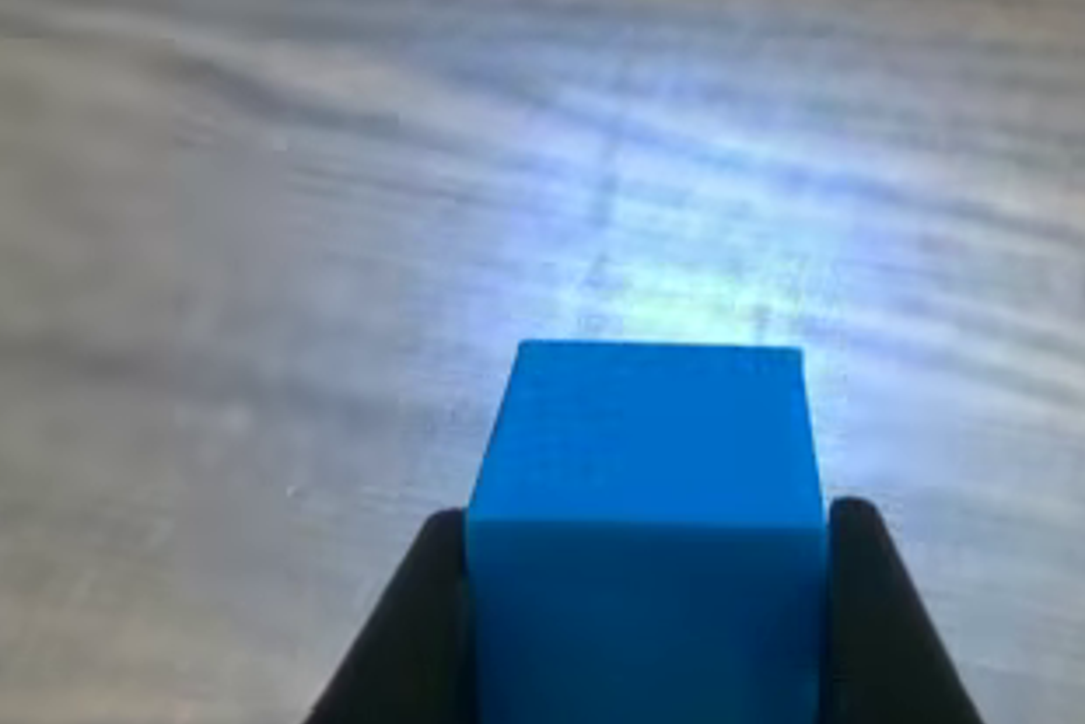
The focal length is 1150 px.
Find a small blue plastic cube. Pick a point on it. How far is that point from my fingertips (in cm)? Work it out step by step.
Where the fingertips would meet: at (621, 585), depth ≈ 9.9 cm
Small blue plastic cube: at (649, 505), depth ≈ 8.5 cm
Forward = object depth - fingertip depth = 8.5 - 9.9 = -1.4 cm
Right of the fingertips ≈ 0.2 cm
Down from the fingertips ≈ -1.0 cm
Straight-line distance = √(forward² + right² + down²) = √((-1.4)² + 0.2² + (-1.0)²) = 1.7 cm
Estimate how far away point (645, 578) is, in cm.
8.4
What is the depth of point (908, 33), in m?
0.222
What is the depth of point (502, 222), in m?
0.238
